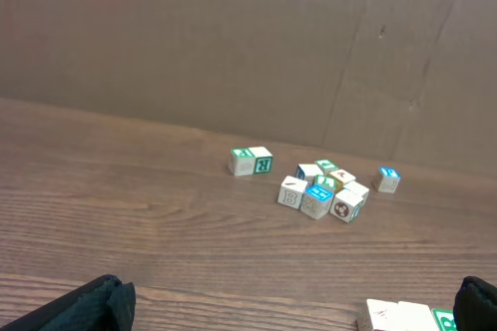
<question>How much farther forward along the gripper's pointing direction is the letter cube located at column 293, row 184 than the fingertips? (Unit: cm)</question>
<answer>31.7 cm more.</answer>
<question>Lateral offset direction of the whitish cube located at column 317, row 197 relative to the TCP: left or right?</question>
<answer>It's right for the whitish cube located at column 317, row 197.</answer>
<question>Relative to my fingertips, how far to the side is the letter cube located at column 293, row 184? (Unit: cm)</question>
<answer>Best guess: 1.5 cm to the right.</answer>
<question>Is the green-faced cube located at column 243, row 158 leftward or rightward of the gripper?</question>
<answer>Left!</answer>
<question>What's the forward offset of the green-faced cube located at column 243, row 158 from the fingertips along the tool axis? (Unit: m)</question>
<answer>It's 0.370 m.</answer>
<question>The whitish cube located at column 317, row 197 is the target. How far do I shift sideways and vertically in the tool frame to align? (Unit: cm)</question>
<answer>To line the gripper up with the whitish cube located at column 317, row 197 in its own frame, it should move 4.5 cm to the right and 13.2 cm down.</answer>
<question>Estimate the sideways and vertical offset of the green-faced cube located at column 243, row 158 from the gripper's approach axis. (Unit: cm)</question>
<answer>You'd move 5.8 cm to the left and 10.8 cm down.</answer>
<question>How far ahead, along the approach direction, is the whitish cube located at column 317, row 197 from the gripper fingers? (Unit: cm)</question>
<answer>About 29.4 cm.</answer>
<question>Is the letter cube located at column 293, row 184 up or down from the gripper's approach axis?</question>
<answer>To aim directly at the letter cube located at column 293, row 184, the end effector must shift, in its own frame, down.</answer>
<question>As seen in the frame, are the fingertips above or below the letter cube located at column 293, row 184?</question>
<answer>The fingertips appear below the letter cube located at column 293, row 184 in the frame.</answer>
